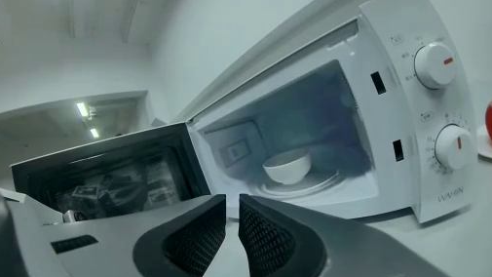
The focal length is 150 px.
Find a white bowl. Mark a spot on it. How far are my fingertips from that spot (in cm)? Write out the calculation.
Where the fingertips would meet: at (221, 190), depth ≈ 10.7 cm
White bowl: at (286, 166), depth ≈ 24.3 cm
Forward = object depth − fingertip depth = 24.3 − 10.7 = 13.6 cm
Right of the fingertips ≈ 10.6 cm
Down from the fingertips ≈ 2.6 cm
Straight-line distance = √(forward² + right² + down²) = √(13.6² + 10.6² + 2.6²) = 17.4 cm
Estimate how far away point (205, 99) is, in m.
1.720
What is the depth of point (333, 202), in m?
0.163
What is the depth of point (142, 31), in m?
2.110
